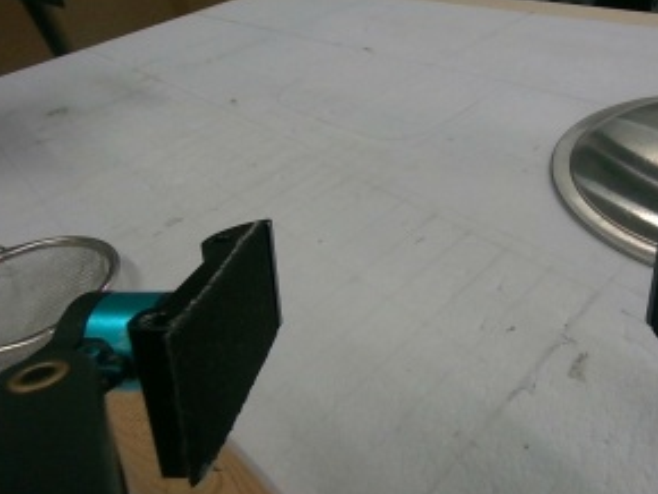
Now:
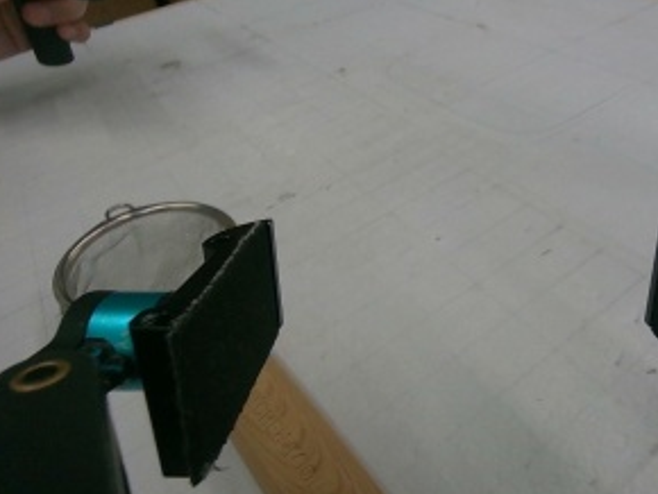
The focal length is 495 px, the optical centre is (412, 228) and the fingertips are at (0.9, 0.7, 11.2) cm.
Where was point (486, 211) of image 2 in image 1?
[366, 211]
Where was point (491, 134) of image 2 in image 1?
[373, 143]
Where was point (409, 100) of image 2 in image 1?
[297, 121]
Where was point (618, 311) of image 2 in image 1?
[483, 282]
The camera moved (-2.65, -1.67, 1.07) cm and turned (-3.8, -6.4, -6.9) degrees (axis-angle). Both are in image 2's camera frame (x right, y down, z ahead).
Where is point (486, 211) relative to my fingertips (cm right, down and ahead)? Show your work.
Match in image 1: (366, 211)
Lens distortion: small
Without the rotation = (366, 211) rotated by (3.8, 6.4, 6.9) degrees = (426, 176)
Shift in x = 426 - 486 = -60 px
Pixels from centre = 426 - 412 = 14 px
Depth = (focal length * move right - pixels from centre * move ahead) / shift = (495 * (-2.65) - 14 * 1.07) / (-60) = (-1311.75 - 14.98) / (-60) = -1326.73 / (-60) = 22.1 cm
Right of the camera = (x - centre x) * depth / focal length = (486 - 412) * 22.1 / 495 = 3.3 cm
Down from the camera = (y - centre y) * depth / focal length = (211 - 228) * 22.1 / 495 = -0.8 cm
Offset = (right, down, depth) - fingertips = (3.3, -0.8, 22.1) - (0.9, 0.7, 11.2) = (2.4, -1.5, 10.9) cm
Between the fingers? no
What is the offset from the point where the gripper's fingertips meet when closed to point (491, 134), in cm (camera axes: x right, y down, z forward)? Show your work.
Match in image 1: (373, 143)
Lens distortion: small
Without the rotation = (373, 143) rotated by (3.8, 6.4, 6.9) degrees = (441, 108)
Shift in x = 441 - 491 = -50 px
Pixels from centre = 441 - 412 = 29 px
Depth = (focal length * move right - pixels from centre * move ahead) / shift = (495 * (-2.65) - 29 * 1.07) / (-50) = (-1311.75 - 31.03) / (-50) = -1342.78 / (-50) = 26.9 cm
Right of the camera = (x - centre x) * depth / focal length = (491 - 412) * 26.9 / 495 = 4.3 cm
Down from the camera = (y - centre y) * depth / focal length = (134 - 228) * 26.9 / 495 = -5.1 cm
Offset = (right, down, depth) - fingertips = (4.3, -5.1, 26.9) - (0.9, 0.7, 11.2) = (3.4, -5.8, 15.7) cm
Between the fingers? no
